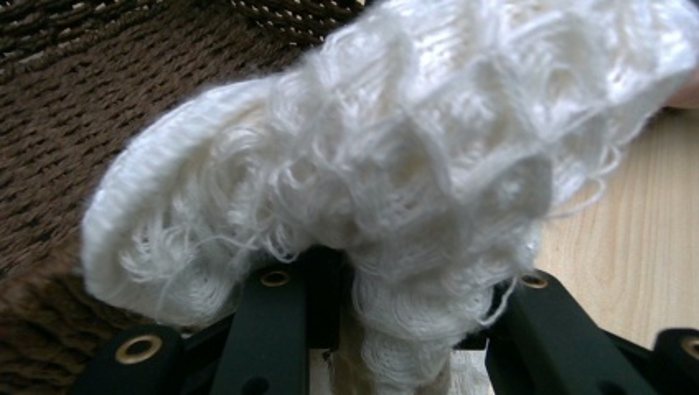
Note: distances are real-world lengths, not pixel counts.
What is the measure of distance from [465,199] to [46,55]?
311 mm

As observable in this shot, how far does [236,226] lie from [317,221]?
19 mm

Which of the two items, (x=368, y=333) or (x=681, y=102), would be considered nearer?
(x=368, y=333)

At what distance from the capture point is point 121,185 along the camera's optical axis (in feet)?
0.230

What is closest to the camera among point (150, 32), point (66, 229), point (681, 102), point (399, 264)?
point (399, 264)

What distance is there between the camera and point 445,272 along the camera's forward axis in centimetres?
6.4

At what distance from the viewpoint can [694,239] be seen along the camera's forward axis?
0.616 feet

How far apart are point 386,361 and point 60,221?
195mm

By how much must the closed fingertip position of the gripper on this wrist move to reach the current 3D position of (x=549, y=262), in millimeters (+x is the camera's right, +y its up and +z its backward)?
(92, -26, -67)

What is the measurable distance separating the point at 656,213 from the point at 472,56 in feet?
0.688

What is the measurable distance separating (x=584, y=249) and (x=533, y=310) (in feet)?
0.490

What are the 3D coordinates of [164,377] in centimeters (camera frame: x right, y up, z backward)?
(-2.8, -2.7, -5.3)

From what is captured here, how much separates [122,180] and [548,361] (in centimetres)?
8.1

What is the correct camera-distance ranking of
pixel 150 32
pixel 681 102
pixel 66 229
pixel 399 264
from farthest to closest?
pixel 150 32 → pixel 681 102 → pixel 66 229 → pixel 399 264

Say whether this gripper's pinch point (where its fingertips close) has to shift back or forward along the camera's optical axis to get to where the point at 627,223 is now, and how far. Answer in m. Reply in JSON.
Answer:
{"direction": "forward", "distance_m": 0.079}

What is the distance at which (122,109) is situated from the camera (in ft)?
0.738

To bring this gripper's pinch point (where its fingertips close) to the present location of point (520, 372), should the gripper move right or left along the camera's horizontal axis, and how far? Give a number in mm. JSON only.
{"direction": "right", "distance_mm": 22}

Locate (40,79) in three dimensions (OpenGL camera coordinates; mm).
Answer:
(-205, 78, -235)

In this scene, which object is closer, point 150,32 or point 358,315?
point 358,315

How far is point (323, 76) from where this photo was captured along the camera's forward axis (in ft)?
0.189

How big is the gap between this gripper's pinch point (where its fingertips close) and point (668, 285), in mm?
163

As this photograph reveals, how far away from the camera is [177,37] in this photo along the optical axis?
26.3cm

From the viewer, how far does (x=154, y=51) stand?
0.252 meters

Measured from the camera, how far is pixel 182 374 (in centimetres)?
6.0

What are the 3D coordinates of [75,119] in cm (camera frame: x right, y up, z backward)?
(-17.1, 4.9, -22.0)

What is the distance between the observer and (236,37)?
0.868 feet
